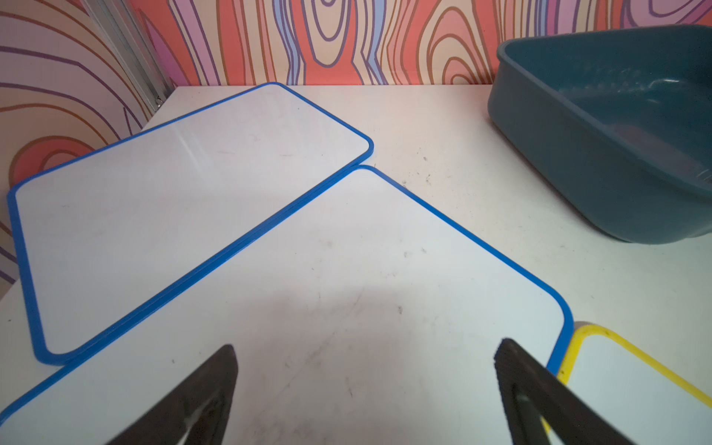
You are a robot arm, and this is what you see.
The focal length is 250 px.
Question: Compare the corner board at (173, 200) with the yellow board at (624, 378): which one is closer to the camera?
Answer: the yellow board

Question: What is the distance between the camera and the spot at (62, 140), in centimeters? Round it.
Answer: 25 cm

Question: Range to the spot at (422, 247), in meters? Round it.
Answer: 0.20 m

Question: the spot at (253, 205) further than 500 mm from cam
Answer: no

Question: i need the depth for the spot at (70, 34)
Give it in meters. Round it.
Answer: 0.27 m

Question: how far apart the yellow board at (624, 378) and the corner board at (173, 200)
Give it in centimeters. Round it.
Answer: 35 cm

